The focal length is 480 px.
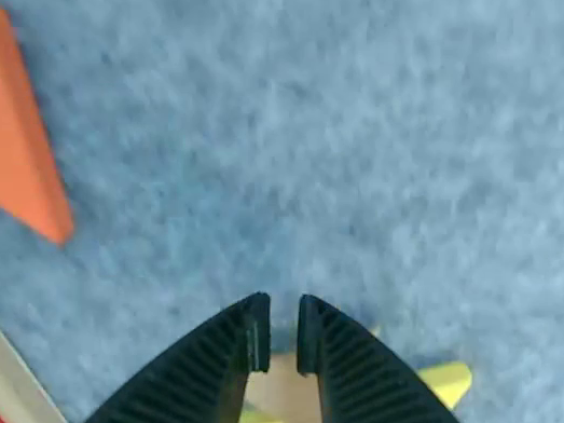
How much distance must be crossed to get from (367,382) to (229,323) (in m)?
0.034

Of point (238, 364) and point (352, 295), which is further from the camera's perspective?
point (352, 295)

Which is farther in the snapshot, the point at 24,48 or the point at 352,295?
the point at 352,295

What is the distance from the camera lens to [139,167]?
0.384 feet

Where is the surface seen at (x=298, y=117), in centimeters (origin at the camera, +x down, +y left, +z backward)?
(-2.1, -0.4, -11.0)

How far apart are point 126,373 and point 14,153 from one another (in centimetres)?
7.0

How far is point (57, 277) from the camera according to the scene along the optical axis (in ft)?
0.430

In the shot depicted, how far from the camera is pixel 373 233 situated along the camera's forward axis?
0.120m

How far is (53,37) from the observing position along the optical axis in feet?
0.349

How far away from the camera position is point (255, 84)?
0.353 ft

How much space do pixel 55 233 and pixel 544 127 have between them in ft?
0.373

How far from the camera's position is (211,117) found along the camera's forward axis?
0.364 ft

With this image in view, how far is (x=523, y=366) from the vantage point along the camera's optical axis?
0.133m

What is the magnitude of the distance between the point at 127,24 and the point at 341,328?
3.16 inches

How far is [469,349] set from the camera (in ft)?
0.433

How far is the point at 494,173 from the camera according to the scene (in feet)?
0.366

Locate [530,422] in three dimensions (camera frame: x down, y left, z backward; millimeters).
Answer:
(62, -73, -141)

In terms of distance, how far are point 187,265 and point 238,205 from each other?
2.2cm

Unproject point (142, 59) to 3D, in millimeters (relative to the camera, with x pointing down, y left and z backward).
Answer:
(-33, 30, -107)

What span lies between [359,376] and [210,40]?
2.98 inches
